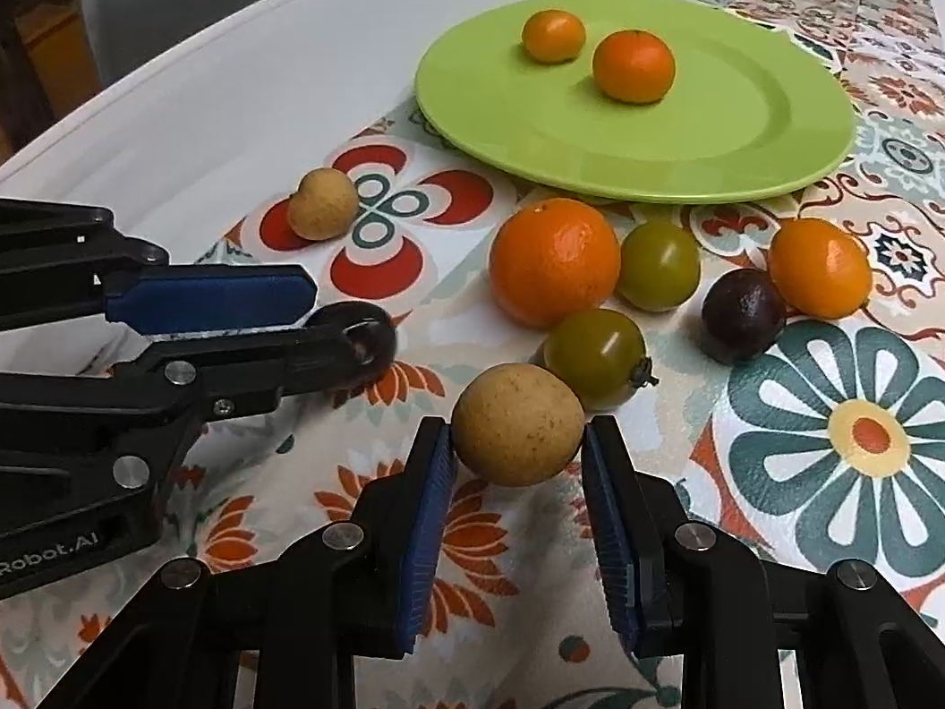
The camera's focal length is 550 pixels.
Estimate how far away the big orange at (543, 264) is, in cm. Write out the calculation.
Physical span ≈ 3.9 cm
Opposite edges: (491, 290), (613, 231)
Span in the image = sqrt((613 - 491)^2 + (290 - 231)^2) = 136 px
Depth = focal length * physical span / span in the image = 550 * 3.9 / 136 = 15.8 cm
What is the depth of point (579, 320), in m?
0.14
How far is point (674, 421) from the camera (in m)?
0.15
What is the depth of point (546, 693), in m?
0.10
